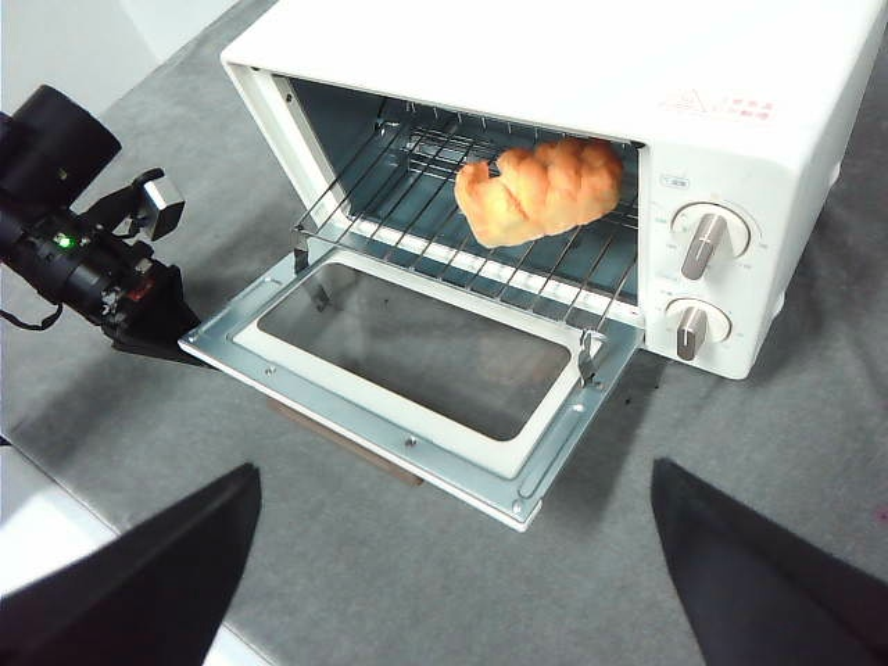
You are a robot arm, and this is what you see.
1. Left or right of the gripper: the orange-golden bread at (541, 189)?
right
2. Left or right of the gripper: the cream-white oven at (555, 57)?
right
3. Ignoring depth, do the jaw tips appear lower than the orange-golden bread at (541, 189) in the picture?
yes
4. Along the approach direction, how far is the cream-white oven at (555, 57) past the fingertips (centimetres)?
~25.7 centimetres
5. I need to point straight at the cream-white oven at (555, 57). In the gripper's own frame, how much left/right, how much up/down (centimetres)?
right: 5.3 centimetres; up: 8.7 centimetres
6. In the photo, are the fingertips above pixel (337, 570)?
yes
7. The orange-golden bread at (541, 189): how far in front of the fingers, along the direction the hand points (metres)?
~0.288 metres
